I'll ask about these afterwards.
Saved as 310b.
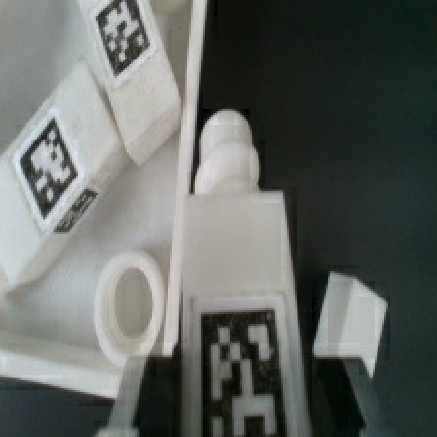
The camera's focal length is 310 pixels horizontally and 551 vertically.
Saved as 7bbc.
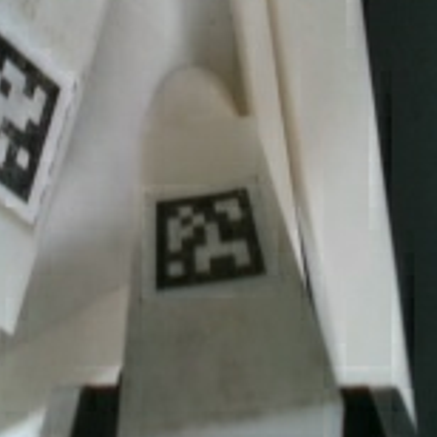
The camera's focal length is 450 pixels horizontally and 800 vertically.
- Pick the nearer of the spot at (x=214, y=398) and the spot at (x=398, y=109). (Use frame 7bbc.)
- The spot at (x=214, y=398) is closest.
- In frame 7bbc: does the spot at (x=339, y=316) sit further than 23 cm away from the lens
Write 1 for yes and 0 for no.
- 0
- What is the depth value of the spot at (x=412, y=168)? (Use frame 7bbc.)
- Maybe 16 cm.
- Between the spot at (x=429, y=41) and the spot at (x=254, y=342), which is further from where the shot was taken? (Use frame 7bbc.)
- The spot at (x=429, y=41) is farther.
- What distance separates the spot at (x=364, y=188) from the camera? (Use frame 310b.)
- Roughly 20 cm.
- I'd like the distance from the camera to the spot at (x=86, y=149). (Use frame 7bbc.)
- Approximately 14 cm.
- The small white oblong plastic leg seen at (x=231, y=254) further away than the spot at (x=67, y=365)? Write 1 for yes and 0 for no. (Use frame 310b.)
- 0
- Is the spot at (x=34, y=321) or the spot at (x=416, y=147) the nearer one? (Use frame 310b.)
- That would be the spot at (x=34, y=321).
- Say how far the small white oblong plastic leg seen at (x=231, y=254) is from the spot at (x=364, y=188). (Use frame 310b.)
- It comes to 15 cm.
